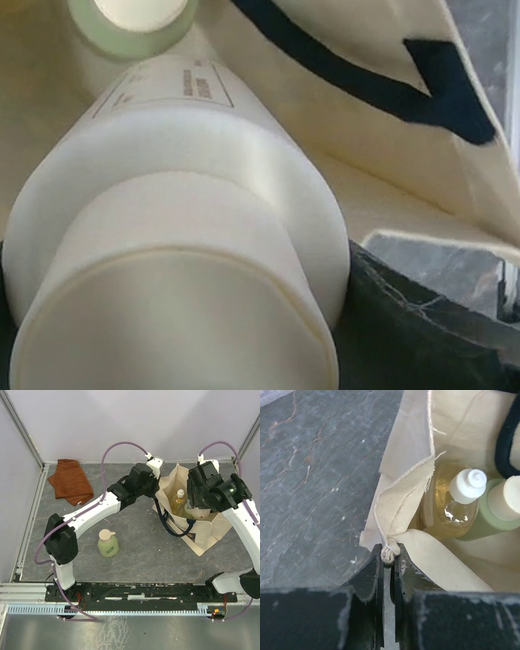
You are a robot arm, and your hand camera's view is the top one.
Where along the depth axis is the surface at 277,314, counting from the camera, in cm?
8.3 cm
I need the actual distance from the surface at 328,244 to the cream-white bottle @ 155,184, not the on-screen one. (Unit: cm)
3.9 cm
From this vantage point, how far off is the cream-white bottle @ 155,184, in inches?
4.0 in
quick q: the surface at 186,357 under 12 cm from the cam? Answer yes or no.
yes
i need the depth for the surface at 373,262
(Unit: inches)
4.8 in
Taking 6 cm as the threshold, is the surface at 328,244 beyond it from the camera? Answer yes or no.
yes
